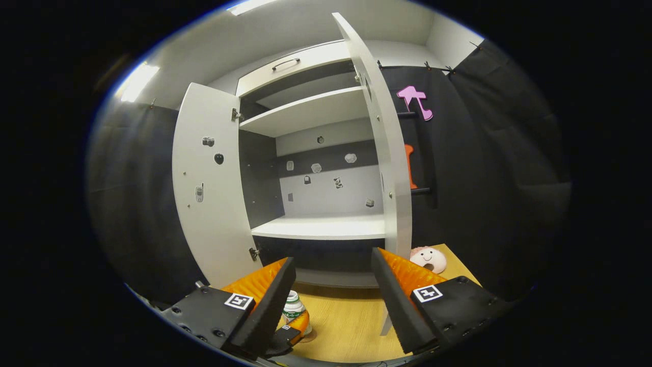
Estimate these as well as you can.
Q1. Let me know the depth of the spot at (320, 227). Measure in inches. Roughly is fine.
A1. 19in

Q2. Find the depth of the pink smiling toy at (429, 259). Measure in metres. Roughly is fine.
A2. 0.53m

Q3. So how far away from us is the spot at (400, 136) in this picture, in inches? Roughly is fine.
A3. 6in

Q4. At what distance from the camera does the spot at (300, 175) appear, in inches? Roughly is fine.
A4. 27in

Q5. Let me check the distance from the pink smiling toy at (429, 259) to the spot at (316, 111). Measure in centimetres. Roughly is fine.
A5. 78cm

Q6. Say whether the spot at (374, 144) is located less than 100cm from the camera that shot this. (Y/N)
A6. Y

